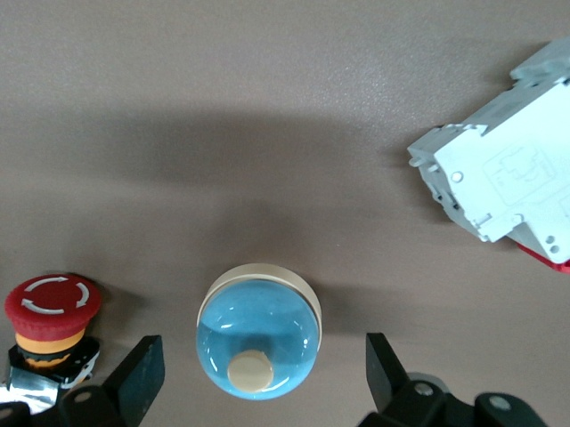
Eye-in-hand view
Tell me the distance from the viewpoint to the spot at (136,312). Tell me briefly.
Approximately 0.186 m.
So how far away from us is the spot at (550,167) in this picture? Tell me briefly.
Its depth is about 0.123 m.
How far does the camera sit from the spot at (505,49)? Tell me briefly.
Maybe 0.144 m.
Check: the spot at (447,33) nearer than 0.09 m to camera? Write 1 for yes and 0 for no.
0
